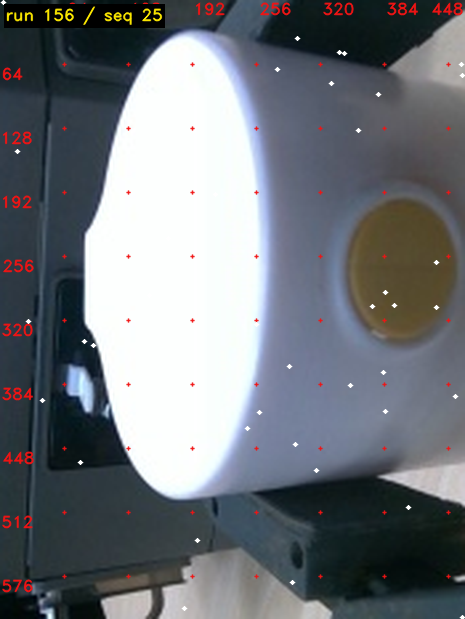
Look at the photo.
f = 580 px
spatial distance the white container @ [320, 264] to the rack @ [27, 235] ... 167 mm
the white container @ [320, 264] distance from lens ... 61 mm
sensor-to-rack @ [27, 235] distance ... 204 mm
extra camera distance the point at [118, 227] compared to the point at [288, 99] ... 24 mm
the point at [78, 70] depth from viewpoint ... 195 mm
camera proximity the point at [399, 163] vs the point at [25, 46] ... the point at [399, 163]
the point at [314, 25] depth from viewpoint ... 79 mm
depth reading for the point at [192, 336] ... 70 mm
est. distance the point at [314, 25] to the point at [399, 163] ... 26 mm
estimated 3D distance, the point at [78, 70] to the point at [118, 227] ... 130 mm
